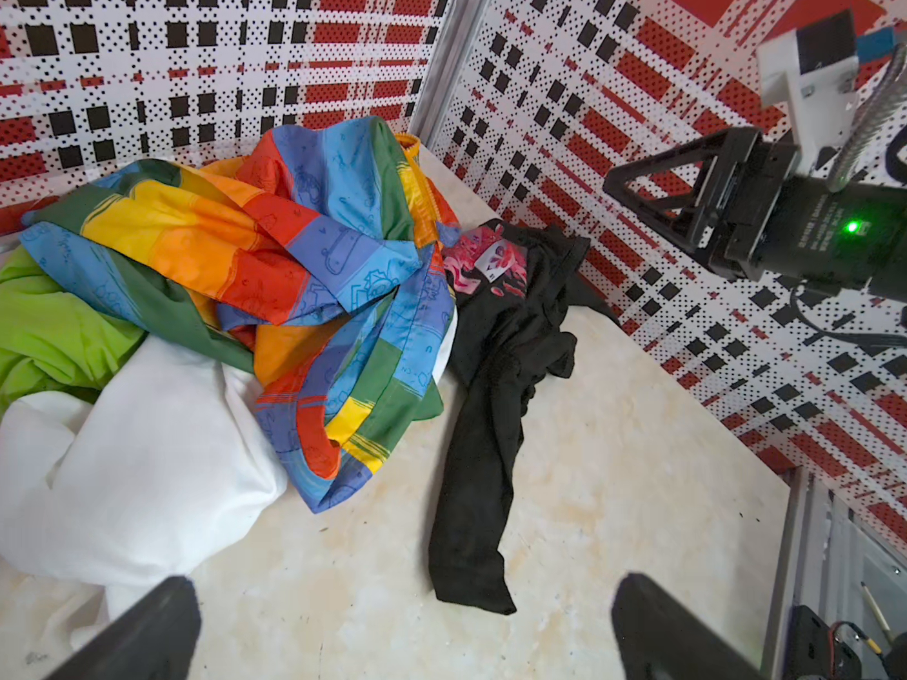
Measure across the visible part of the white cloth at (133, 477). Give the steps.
True span ≈ 11.5 cm
Endpoints: (90, 405), (190, 572)
Span in the image = √((190 − 90)² + (572 − 405)²) = 195 px
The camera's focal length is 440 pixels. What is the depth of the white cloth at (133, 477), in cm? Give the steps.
Depth = focal length × true span ÷ span in the image = 440 × 11.5 ÷ 195 = 25.9 cm
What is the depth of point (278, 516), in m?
0.339
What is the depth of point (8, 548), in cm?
23.1
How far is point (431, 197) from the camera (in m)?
0.405
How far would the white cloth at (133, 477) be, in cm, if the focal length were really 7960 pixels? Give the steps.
Depth = focal length × true span ÷ span in the image = 7960 × 11.5 ÷ 195 = 469.4 cm
